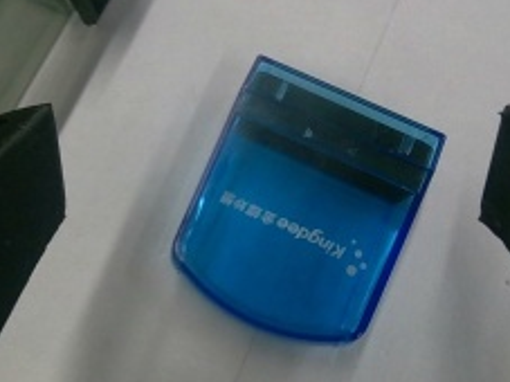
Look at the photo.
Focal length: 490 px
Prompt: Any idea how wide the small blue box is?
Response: about 5cm

